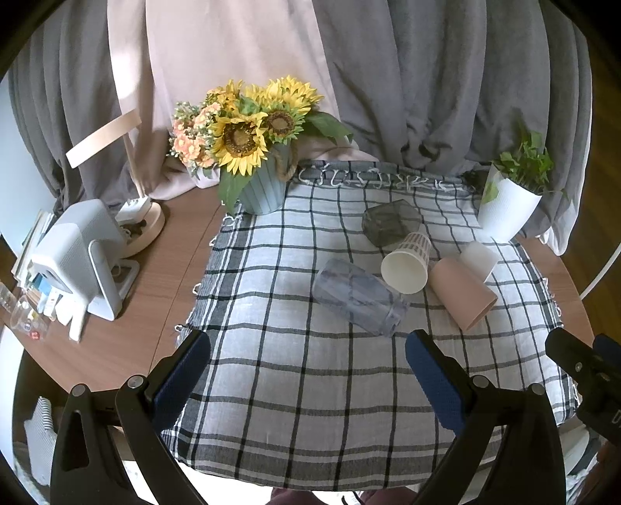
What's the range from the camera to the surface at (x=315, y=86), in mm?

about 389 mm

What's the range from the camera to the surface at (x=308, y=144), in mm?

about 508 mm

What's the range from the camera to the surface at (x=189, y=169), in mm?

about 312 mm

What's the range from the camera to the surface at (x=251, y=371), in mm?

about 284 mm

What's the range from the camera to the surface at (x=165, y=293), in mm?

about 373 mm

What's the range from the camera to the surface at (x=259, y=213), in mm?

about 492 mm

